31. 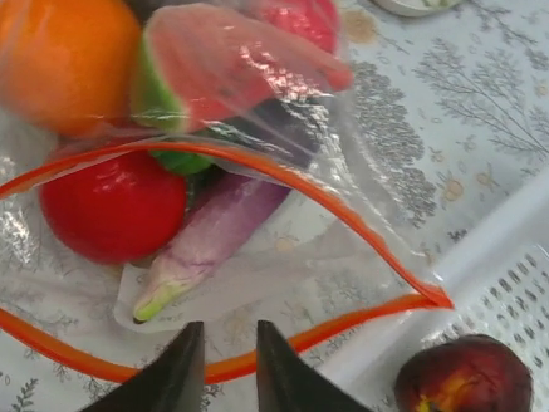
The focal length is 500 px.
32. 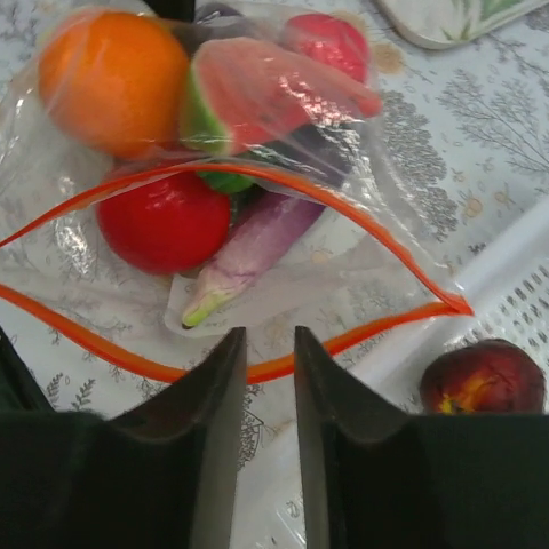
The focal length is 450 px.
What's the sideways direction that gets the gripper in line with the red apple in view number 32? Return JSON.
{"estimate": "right"}
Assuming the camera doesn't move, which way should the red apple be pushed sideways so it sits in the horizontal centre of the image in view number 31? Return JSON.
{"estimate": "left"}
